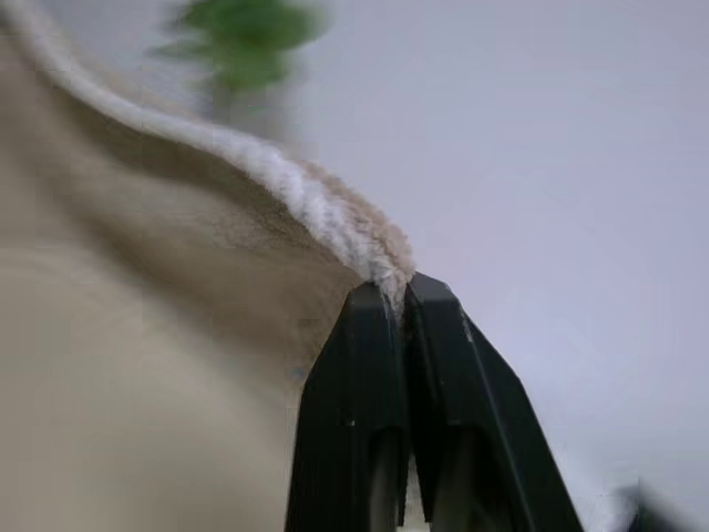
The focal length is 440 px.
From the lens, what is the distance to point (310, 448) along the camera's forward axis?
0.199ft

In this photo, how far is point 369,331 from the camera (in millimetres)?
72

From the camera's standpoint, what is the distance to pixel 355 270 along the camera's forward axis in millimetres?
93

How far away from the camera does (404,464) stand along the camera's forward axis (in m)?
0.065

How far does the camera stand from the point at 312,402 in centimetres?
6.6

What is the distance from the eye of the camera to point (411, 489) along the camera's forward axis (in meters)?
0.077

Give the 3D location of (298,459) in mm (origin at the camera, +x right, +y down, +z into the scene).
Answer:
(-7, 27, 60)

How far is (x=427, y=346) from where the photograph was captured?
7.0 cm

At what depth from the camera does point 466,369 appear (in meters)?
0.067

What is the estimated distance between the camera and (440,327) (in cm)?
7.3
